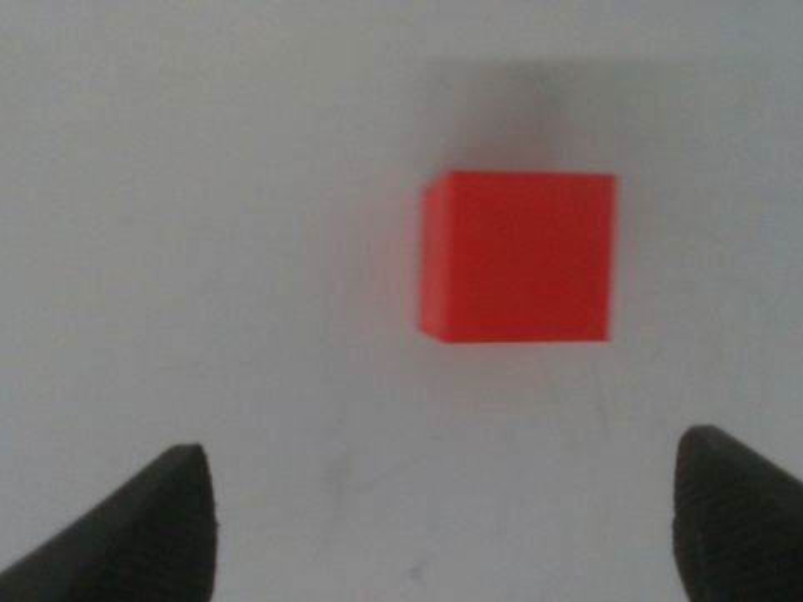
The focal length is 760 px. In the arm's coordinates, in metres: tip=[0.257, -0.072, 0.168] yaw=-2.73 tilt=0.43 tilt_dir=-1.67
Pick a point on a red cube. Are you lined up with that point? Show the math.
Red cube: at (517, 226)
Going straight down, the gripper lands at: (352, 397)
Gap right in the image ≈ 0.047 m
Gap up in the image ≈ 0.054 m
Image right, in the arm's axes = (cos(yaw), sin(yaw)) = (cos(-2.73), sin(-2.73)) = (-0.916, -0.400)
Image up, in the arm's axes = (-sin(yaw), cos(yaw)) = (0.400, -0.916)
Move = gap right × image right + gap up × image up = 0.047 × (-0.916, -0.400) + 0.054 × (0.400, -0.916) = (-0.021, -0.068) m
Goal = tip + move = (0.257, -0.072) + (-0.021, -0.068) = (0.236, -0.140) m
Length of the move = √((-0.021)² + (-0.068)²) = 0.071 m
Lined up (within 0.02 m)? 0.071 ≥ 0.02, so no
